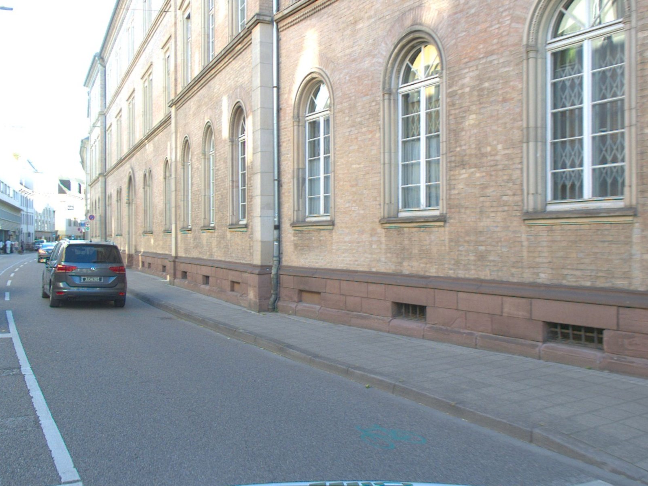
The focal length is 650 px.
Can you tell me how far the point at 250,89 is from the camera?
14762mm

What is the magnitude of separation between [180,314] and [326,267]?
4.33 meters

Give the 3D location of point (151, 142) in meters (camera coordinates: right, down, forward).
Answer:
(-7.63, -4.24, 28.96)

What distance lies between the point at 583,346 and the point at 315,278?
19.3ft

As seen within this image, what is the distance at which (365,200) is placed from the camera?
11.4 meters

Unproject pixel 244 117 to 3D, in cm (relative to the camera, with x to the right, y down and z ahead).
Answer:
(-195, -294, 1607)

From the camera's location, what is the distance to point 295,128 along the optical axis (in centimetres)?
1336

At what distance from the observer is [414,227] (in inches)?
408

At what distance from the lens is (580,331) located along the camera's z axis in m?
7.98

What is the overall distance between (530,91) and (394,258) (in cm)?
350

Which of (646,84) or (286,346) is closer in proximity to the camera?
(646,84)

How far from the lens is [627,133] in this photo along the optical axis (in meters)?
7.56

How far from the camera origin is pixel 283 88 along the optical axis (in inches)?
541

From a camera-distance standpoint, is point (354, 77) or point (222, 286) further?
point (222, 286)

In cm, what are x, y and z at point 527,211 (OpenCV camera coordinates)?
(262, -38, 841)

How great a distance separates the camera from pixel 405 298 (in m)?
10.4

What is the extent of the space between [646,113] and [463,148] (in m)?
2.76

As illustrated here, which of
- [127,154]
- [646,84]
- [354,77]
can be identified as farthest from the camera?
[127,154]

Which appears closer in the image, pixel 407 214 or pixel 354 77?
pixel 407 214

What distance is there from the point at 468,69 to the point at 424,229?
2374mm

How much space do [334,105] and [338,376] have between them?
568 cm

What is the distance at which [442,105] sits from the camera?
9719mm

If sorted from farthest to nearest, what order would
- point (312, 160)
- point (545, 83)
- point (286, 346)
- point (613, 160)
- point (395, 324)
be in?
1. point (312, 160)
2. point (395, 324)
3. point (286, 346)
4. point (545, 83)
5. point (613, 160)
